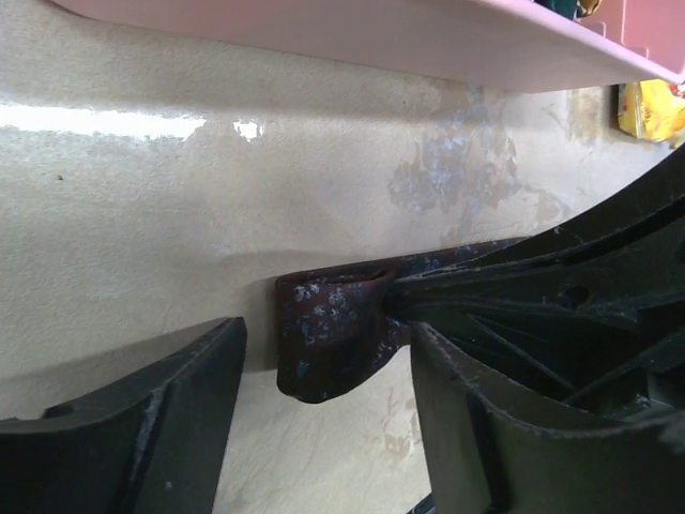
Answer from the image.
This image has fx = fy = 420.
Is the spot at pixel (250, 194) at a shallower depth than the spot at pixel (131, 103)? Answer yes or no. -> No.
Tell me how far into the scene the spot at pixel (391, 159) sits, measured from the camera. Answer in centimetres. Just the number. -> 19.8
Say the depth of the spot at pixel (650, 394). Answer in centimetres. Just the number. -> 12.3
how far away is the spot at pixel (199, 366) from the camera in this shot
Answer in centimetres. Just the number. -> 10.2
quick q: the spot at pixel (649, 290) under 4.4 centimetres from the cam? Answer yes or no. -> No.
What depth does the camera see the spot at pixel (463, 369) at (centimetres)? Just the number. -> 9.7
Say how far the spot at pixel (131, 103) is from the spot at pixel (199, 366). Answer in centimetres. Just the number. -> 7.9
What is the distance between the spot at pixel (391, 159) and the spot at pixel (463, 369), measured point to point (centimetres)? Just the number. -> 12.5
